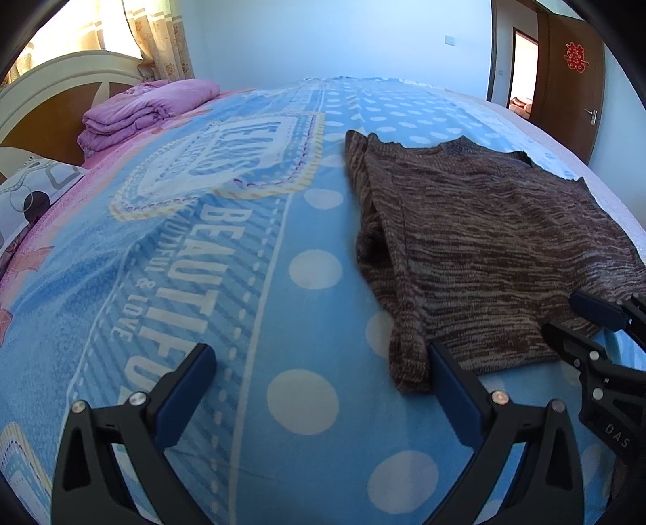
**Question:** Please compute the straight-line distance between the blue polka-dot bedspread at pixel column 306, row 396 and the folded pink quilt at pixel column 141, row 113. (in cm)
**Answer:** Approximately 94.5cm

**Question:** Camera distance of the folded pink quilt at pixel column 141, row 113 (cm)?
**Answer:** Approximately 53.9cm

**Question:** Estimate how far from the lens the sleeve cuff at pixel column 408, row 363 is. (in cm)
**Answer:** Approximately 9.5cm

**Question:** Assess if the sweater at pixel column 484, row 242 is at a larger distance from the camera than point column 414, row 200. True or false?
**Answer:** False

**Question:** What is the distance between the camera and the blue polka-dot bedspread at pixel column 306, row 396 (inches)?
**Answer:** Approximately 3.8in

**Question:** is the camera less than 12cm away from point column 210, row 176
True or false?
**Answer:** False

